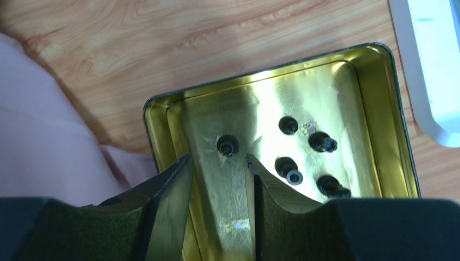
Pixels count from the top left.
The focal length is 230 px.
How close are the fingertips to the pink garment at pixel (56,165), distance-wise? 13.4 cm
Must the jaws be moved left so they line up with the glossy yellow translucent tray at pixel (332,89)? no
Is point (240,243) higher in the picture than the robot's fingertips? no
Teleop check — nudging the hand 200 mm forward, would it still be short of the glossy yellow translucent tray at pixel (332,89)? no
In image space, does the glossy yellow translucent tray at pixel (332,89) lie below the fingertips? no
